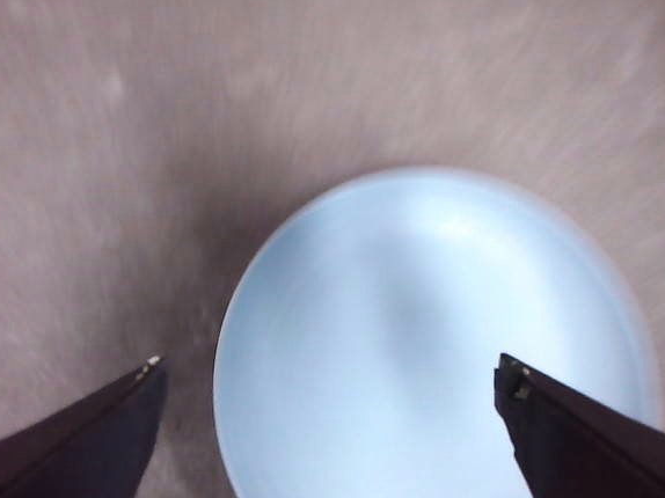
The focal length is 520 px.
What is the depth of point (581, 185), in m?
0.295
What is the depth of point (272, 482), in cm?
22.7
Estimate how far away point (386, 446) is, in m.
0.242
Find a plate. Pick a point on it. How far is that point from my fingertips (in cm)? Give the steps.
Where the fingertips would meet: pixel (331, 373), depth ~ 13.3 cm
Plate: pixel (373, 315), depth ~ 26.0 cm
Forward = object depth - fingertip depth = 26.0 - 13.3 = 12.7 cm
Right of the fingertips ~ 2.1 cm
Down from the fingertips ~ -0.3 cm
Total distance = sqrt(forward**2 + right**2 + down**2) = sqrt(12.7**2 + 2.1**2 + (-0.3)**2) = 12.9 cm
